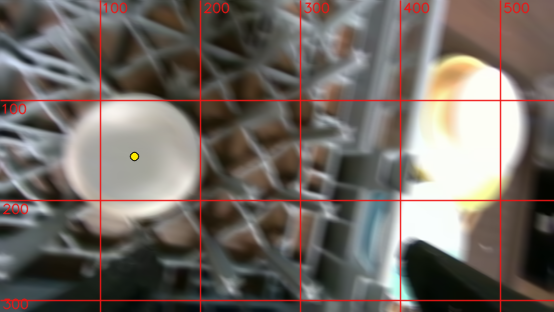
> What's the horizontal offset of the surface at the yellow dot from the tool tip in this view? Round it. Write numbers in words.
three inches to the left
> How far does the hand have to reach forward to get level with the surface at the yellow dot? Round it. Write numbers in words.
two inches
